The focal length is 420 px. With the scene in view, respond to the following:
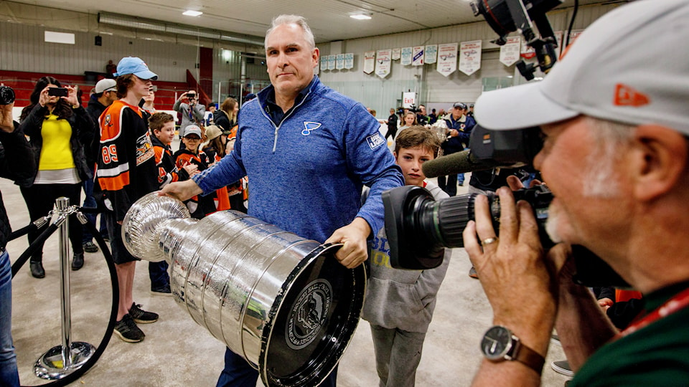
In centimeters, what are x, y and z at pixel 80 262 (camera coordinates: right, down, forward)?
(-240, 63, 376)

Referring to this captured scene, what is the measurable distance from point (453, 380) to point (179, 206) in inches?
72.4

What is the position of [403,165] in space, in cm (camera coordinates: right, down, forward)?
(28, -13, 197)

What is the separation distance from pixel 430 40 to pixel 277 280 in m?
15.4

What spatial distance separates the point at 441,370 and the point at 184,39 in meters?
17.5

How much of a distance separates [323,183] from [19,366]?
2220 millimetres

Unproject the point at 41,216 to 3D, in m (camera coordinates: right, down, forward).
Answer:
(-2.47, 0.18, 3.38)

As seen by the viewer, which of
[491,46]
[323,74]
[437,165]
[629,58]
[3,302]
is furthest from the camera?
[323,74]

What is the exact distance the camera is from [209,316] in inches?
47.9

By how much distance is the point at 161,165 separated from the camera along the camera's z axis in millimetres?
3234

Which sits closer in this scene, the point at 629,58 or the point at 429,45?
the point at 629,58

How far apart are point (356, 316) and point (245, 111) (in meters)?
0.94

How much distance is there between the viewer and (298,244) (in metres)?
1.18

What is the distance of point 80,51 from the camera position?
1661 cm

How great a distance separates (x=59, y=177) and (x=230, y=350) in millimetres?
2773

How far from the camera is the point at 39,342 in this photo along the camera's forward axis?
262cm

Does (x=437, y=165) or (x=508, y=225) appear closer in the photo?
(x=508, y=225)

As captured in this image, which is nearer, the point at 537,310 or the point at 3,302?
the point at 537,310

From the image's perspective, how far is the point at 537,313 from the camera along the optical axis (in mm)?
657

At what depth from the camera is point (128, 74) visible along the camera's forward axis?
2576mm

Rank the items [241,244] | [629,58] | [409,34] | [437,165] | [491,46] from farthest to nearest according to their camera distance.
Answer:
[409,34], [491,46], [241,244], [437,165], [629,58]

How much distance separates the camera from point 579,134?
1.74ft

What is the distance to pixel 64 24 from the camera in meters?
15.0
